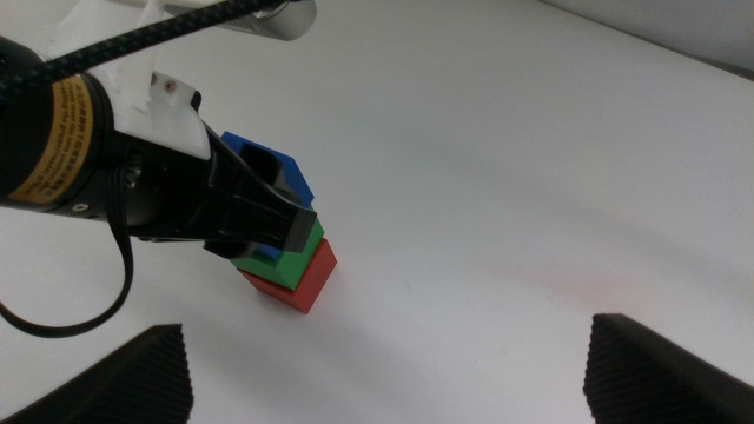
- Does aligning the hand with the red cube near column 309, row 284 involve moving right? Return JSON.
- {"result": false}
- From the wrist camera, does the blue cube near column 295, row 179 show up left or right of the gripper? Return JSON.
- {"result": "left"}
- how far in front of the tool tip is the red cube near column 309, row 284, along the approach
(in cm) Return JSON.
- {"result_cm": 25.1}
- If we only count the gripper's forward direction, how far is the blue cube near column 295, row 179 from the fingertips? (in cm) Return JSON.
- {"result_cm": 19.9}
